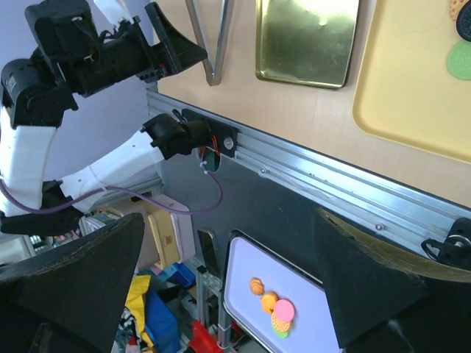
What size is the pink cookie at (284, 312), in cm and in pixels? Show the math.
True size ≈ 4.4 cm
Opposite edges: (284, 299), (284, 322)
Apparent size = 322 − 299 = 23 px
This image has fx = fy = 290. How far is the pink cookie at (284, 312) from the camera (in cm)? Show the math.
Depth = focal length × true size / apparent size = 290 × 4.4 / 23 = 55.5 cm
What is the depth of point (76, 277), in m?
0.087
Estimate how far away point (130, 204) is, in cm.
84.6
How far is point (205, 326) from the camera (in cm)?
99.5
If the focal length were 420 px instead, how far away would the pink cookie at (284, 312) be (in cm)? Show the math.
Depth = focal length × true size / apparent size = 420 × 4.4 / 23 = 80.3 cm
